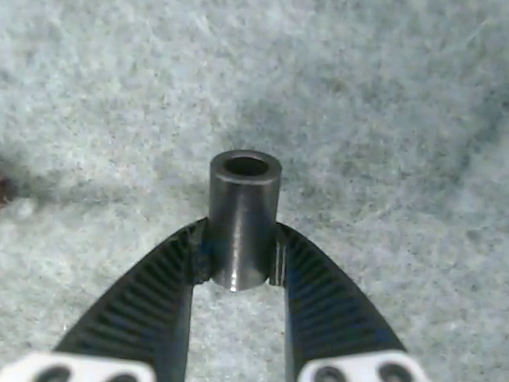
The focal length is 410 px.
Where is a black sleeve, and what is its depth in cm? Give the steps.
Location: (244, 213)
Edge pixels: (241, 290), (246, 150)
Size in pixels = sqrt((246 - 241)^2 + (290 - 150)^2) = 140 px
Physical size: about 3.9 cm
Depth = focal length * physical size / size in pixels = 410 * 3.9 / 140 = 11.4 cm
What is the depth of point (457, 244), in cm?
13.9
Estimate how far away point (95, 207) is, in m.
0.140
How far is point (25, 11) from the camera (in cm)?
12.1
